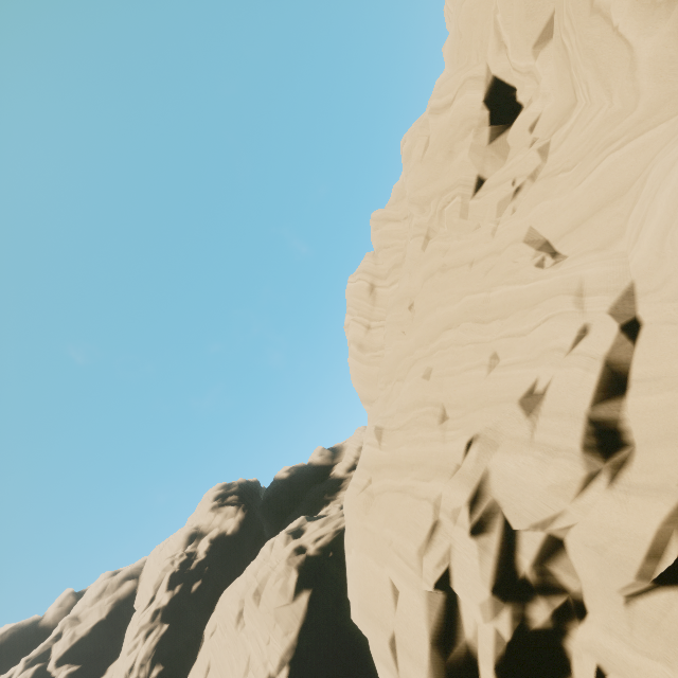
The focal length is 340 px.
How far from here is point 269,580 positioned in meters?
48.0

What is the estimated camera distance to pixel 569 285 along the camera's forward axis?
33.7 ft

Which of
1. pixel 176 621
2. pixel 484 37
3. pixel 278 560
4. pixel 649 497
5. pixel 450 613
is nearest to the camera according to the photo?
pixel 649 497

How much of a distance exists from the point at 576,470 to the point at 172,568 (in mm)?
76698

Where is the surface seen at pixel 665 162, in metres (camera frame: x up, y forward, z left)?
(4.45, 8.55, -8.25)

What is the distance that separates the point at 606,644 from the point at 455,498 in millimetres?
4263

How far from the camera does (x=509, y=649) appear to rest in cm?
891

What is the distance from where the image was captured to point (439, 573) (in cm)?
953

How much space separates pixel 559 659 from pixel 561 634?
65 centimetres

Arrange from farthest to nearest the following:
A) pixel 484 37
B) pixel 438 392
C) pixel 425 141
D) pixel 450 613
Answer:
pixel 425 141, pixel 484 37, pixel 438 392, pixel 450 613

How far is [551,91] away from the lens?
44.7ft

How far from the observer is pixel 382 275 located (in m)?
25.3

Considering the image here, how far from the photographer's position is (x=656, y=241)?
8.45m

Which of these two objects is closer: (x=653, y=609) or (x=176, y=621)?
(x=653, y=609)

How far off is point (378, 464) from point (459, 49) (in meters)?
20.2

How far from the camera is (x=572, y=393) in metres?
8.82

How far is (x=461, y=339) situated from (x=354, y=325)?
1271 centimetres

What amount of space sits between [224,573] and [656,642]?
71.0 meters

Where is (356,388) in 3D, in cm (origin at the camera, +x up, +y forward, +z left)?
(-359, 2469, -127)

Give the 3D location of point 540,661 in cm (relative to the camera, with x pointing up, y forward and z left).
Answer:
(-839, 882, -525)

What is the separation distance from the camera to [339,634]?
140ft

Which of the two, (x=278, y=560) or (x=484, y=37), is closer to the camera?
(x=484, y=37)

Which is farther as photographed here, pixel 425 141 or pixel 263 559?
pixel 263 559
